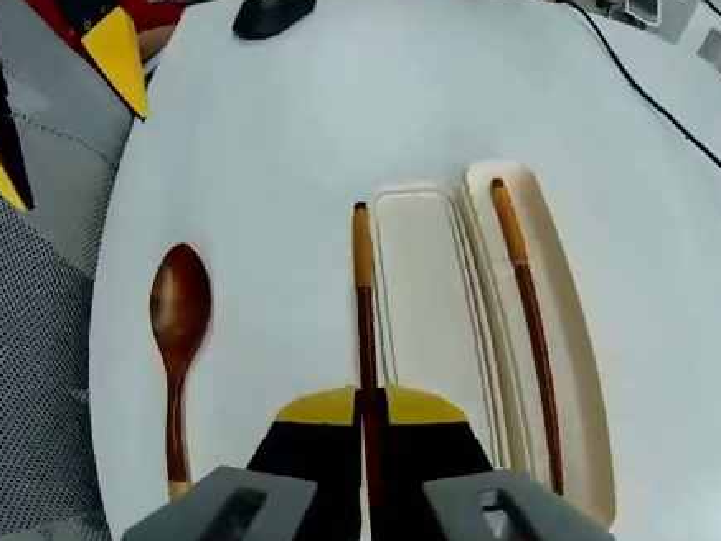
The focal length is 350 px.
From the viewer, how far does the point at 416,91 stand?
255 millimetres

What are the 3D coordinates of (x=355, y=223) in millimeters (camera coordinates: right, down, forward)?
(-3, -28, 205)

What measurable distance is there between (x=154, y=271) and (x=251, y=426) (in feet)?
0.364

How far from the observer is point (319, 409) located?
0.093 meters

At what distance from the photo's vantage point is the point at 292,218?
207 millimetres

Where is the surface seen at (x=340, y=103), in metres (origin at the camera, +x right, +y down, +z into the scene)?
(-0.015, -0.129, 0.247)

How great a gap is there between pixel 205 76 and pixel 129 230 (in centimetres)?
16.3

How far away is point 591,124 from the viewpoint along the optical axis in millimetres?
255

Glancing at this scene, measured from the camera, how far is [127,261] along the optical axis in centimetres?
19.2

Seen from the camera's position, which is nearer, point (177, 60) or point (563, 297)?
point (563, 297)

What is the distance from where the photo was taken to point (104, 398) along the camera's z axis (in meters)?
0.159

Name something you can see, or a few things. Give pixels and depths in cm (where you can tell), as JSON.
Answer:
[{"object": "spoon", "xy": [177, 358], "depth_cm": 16.5}, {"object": "case", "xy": [436, 325], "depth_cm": 18.4}, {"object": "held chopstick", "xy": [365, 342]}]

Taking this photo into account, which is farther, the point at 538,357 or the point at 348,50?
the point at 348,50

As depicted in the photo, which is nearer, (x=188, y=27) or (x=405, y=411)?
(x=405, y=411)

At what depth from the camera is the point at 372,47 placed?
0.279 m

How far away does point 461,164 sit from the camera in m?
0.227

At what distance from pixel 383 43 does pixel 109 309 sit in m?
0.323

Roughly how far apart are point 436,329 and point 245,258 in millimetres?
116
